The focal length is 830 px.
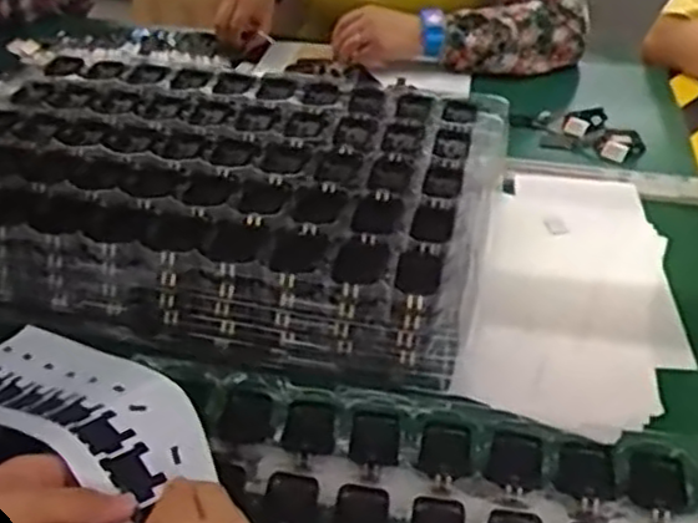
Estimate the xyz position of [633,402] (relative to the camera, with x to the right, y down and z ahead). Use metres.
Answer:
(0.213, 0.106, 0.629)

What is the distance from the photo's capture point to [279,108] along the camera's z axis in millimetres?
813

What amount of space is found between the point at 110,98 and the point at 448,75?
17.94 inches

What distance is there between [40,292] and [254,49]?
616mm

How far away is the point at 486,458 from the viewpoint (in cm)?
57.4

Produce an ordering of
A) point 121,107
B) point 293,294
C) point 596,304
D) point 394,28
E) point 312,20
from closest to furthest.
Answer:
point 293,294 → point 596,304 → point 121,107 → point 394,28 → point 312,20

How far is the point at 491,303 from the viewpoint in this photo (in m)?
0.701

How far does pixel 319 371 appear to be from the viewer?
0.633 metres

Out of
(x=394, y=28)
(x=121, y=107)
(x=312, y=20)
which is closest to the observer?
(x=121, y=107)

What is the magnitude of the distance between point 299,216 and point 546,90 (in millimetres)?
591

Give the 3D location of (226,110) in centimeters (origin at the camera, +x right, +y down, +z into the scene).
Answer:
(-12.0, -14.8, 80.8)

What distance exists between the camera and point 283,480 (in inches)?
21.09

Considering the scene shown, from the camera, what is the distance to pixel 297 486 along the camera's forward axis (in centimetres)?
53.3

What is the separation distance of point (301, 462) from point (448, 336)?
0.140m

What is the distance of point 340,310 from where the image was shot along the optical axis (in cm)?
59.9

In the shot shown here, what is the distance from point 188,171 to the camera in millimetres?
719

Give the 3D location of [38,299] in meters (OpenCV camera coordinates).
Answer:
(-0.246, 0.030, 0.652)

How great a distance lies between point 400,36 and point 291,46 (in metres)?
0.154

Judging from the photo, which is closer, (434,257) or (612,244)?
(434,257)

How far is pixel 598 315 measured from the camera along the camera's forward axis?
71.6 centimetres

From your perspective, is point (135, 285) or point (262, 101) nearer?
point (135, 285)

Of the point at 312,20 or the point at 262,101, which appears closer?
the point at 262,101

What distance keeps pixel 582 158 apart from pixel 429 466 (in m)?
0.490
